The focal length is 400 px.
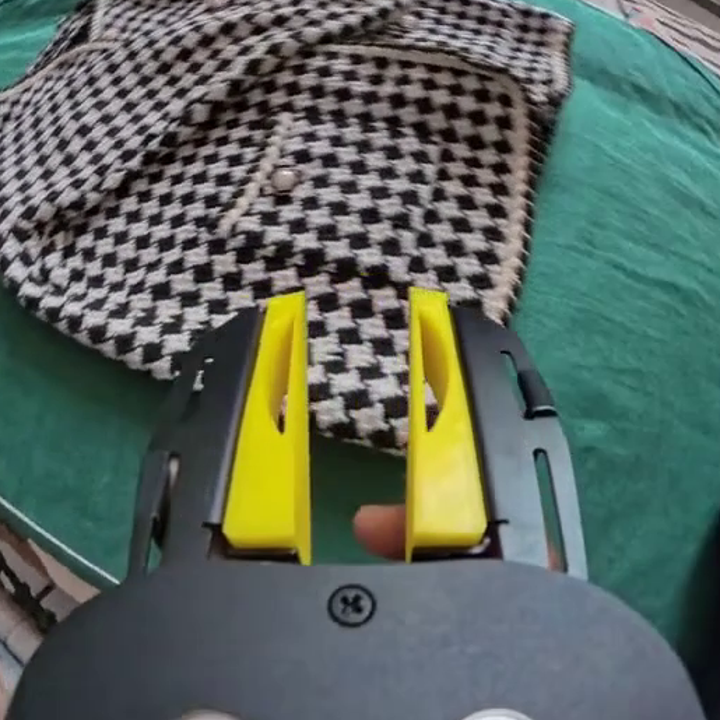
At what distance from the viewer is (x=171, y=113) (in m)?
0.28

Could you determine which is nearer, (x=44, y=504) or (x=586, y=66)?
(x=44, y=504)

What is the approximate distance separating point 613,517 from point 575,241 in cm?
20.0

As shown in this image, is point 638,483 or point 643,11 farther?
point 643,11

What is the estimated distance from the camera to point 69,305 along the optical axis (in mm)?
238

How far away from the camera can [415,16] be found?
0.32 metres

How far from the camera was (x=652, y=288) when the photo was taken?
10.25 inches

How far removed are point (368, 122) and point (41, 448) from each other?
1.195 ft

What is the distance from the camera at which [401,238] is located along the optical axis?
0.27 m

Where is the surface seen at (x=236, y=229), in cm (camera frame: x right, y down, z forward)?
(-8.9, -9.2, 26.7)

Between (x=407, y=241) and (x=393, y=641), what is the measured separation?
251 millimetres

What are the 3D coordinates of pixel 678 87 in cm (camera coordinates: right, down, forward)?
(40.9, -33.1, 32.2)

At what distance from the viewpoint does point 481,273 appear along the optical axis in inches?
10.04

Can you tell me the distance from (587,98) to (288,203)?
329 mm

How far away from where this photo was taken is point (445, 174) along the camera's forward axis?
0.917ft

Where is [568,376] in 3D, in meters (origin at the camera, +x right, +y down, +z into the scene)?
(0.137, 0.013, 0.241)

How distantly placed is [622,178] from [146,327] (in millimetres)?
410

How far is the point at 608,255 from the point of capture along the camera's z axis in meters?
0.26

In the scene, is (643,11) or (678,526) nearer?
(678,526)

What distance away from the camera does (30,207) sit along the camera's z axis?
24.4cm

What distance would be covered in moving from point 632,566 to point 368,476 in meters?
0.20
